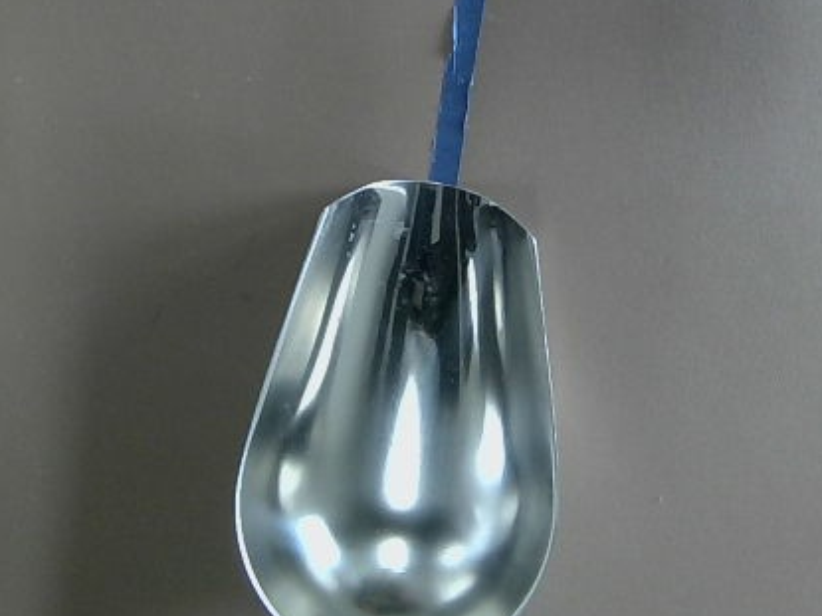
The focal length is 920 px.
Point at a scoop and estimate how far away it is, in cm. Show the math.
Pixel: (397, 492)
Edge pixels: (254, 417), (551, 417)
Size in pixels = 551 - 254 = 297 px
Actual size ≈ 9.5 cm
Depth = focal length × actual size / size in pixels = 920 × 9.5 / 297 = 29.4 cm
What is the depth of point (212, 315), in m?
0.32
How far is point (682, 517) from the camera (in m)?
0.31
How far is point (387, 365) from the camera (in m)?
0.29
